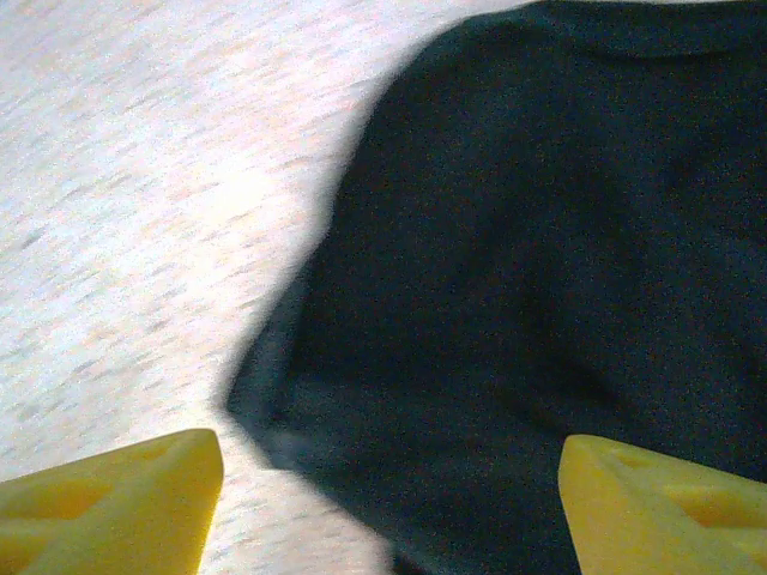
<question>What is the fingertip distance to the black fabric at column 536, row 270?</question>
<answer>12.5 cm.</answer>
